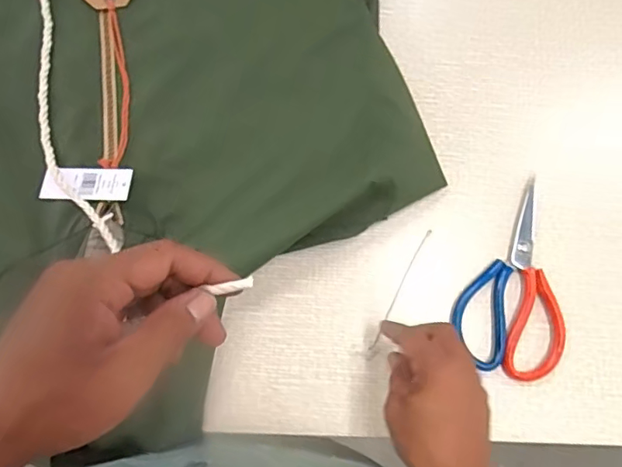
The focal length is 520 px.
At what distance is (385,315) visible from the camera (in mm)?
496

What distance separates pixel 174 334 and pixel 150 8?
401mm

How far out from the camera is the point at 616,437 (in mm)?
472

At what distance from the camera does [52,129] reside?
502 millimetres

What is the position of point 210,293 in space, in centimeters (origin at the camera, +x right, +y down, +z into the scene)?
(-5.2, 3.1, 27.0)

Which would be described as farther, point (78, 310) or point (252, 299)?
point (252, 299)

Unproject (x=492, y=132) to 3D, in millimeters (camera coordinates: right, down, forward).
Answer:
(187, -104, 536)

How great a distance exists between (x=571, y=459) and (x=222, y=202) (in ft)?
3.629

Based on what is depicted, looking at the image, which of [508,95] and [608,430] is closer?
[608,430]

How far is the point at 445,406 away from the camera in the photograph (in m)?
0.372

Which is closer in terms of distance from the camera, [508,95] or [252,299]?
[252,299]

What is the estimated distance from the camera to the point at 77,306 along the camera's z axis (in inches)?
8.88

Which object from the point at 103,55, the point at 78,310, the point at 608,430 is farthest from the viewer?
the point at 103,55

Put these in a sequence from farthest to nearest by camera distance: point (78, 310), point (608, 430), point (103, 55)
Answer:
point (103, 55) → point (608, 430) → point (78, 310)

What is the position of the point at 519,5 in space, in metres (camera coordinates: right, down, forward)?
(0.227, -0.249, 0.568)

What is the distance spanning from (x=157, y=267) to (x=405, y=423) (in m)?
0.223

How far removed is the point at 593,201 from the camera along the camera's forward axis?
20.60 inches

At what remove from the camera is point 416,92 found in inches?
21.48

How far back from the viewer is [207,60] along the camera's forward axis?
0.514 m

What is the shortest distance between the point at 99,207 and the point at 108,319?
0.881 ft

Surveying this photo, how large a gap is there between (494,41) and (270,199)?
30.3cm

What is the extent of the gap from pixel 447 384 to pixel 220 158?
0.934 ft

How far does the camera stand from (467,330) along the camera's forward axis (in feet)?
1.604
